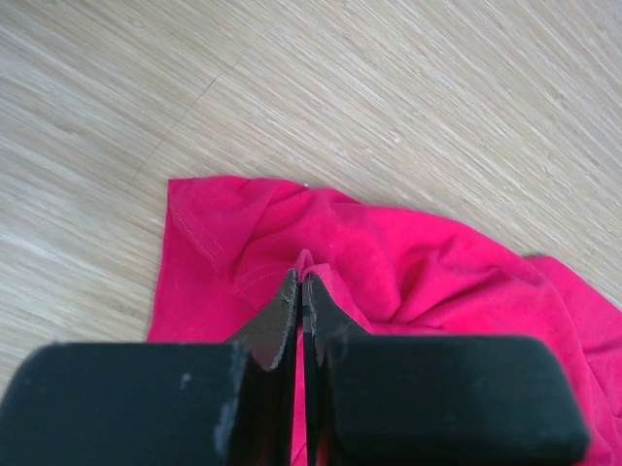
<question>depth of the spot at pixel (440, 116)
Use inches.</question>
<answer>The spot at pixel (440, 116) appears at a camera distance of 14 inches.</answer>
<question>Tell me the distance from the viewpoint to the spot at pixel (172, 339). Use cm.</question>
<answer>Looking through the camera, the spot at pixel (172, 339) is about 27 centimeters away.</answer>
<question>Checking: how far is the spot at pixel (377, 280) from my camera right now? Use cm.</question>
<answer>The spot at pixel (377, 280) sits 30 centimeters from the camera.</answer>
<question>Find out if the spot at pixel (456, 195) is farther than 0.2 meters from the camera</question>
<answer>yes</answer>
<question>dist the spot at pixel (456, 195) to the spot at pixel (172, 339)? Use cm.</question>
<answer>Between the spot at pixel (456, 195) and the spot at pixel (172, 339), the distance is 28 centimeters.</answer>
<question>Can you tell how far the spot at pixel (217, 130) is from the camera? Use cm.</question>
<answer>The spot at pixel (217, 130) appears at a camera distance of 28 centimeters.</answer>
